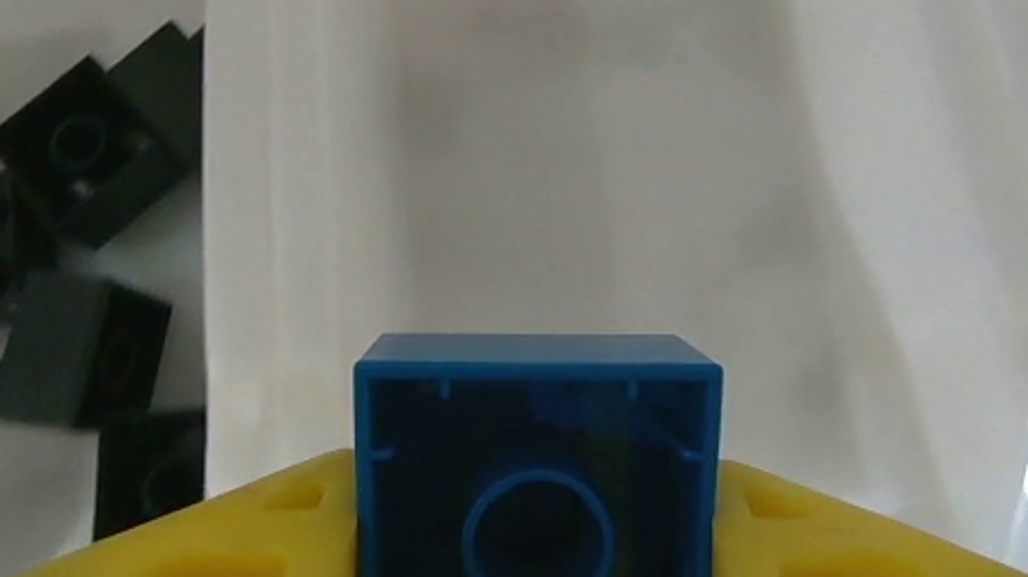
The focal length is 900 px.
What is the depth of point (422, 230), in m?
0.221
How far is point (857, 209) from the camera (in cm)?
18.7
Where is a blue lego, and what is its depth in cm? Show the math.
Location: (536, 472)
Edges: (358, 518), (710, 518)
Apparent span = 710 - 358 = 352 px
True span: about 3.0 cm
Depth = focal length * true span / apparent span = 900 * 3.0 / 352 = 7.7 cm
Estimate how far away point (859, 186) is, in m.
0.184
